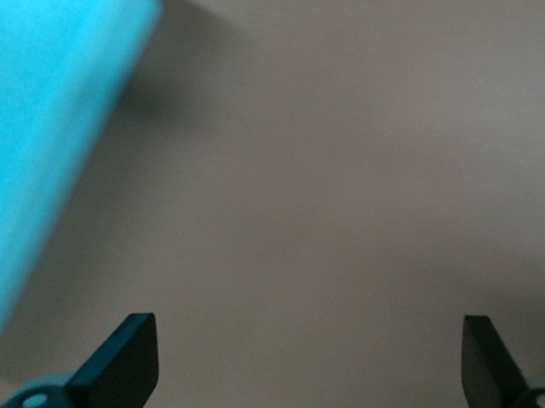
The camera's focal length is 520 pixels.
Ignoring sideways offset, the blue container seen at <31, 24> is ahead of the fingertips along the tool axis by 20 cm.
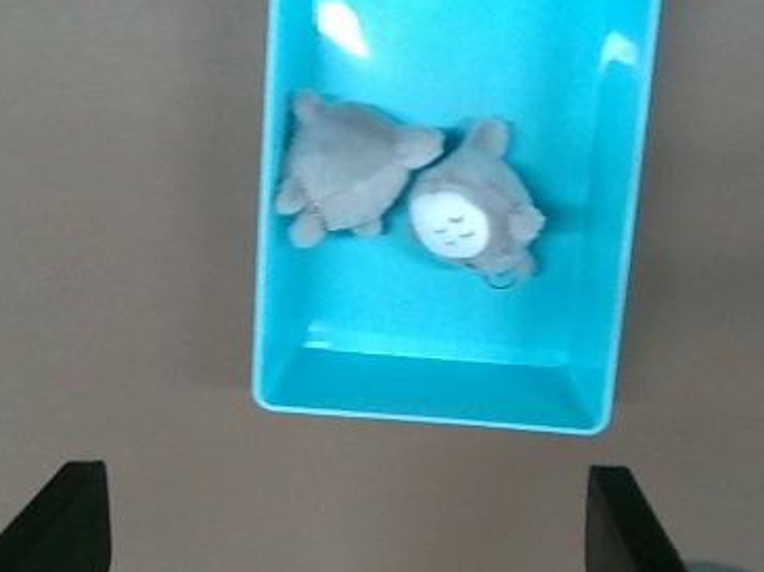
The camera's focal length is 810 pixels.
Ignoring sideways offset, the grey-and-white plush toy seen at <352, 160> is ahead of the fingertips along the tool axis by 40 cm.
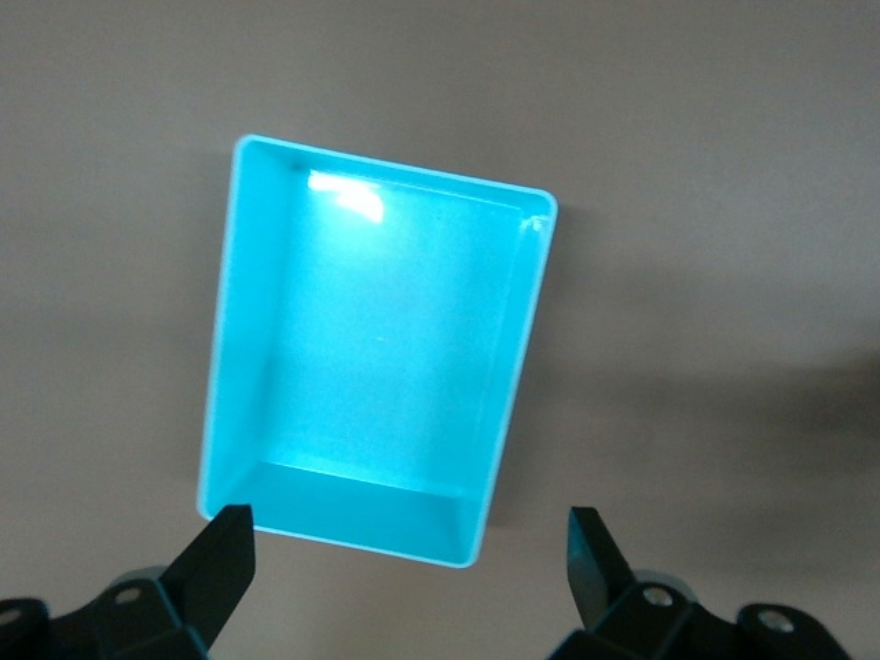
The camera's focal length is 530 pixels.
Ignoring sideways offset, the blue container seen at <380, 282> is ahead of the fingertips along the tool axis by 35 cm.
